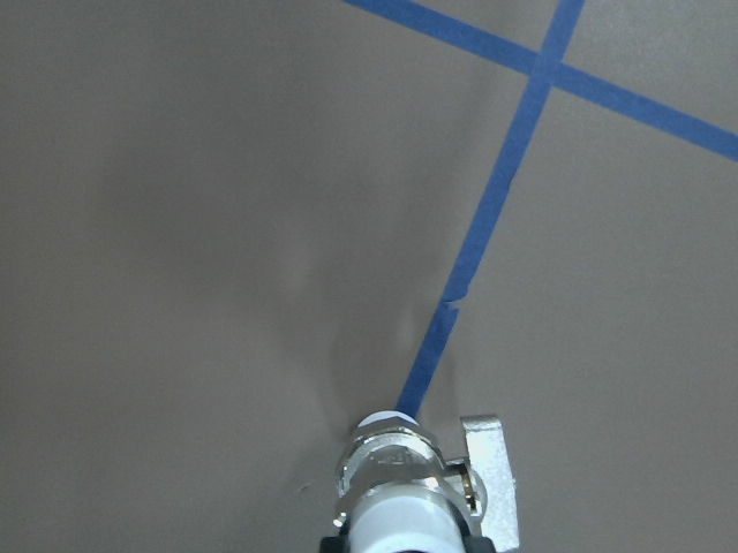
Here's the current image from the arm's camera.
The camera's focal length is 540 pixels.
Prompt: Where along the depth axis is the valve near (x=397, y=478), counting from the camera?
Response: 17.0 centimetres

Prompt: I'm wondering how far point (x=391, y=254) is from the valve near (x=397, y=478).
Response: 9.5 centimetres

Prompt: Next, the distance between point (x=137, y=154) and point (x=547, y=453).
Response: 21.9 centimetres

Prompt: Where along the depth axis is point (x=547, y=453), counting from the camera?
Response: 24.0 centimetres

Prompt: Where along the depth axis is point (x=55, y=319), counting from the camera?
Response: 22.9 centimetres

Prompt: From the camera, how far is point (x=253, y=474)?
Response: 23.9 centimetres

Prompt: How far away does point (x=60, y=361) sit from the point where this was shot?
Response: 23.2 centimetres

Prompt: How much distance separates the camera from point (x=137, y=154)?
Response: 22.2 centimetres

